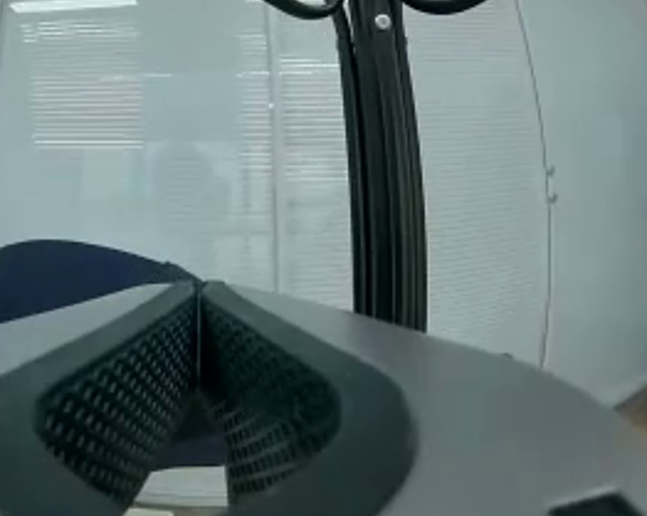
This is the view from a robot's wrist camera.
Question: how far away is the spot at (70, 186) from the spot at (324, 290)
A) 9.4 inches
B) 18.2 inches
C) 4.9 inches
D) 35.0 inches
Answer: D

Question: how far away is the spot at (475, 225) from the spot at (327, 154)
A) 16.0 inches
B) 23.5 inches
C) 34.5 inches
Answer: B

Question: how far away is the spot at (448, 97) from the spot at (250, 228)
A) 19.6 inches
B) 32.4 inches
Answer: B

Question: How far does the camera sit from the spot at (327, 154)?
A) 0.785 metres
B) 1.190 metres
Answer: B

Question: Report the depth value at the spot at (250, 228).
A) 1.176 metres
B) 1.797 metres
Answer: A

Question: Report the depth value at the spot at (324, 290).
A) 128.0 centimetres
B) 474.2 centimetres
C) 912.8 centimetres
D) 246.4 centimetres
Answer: A

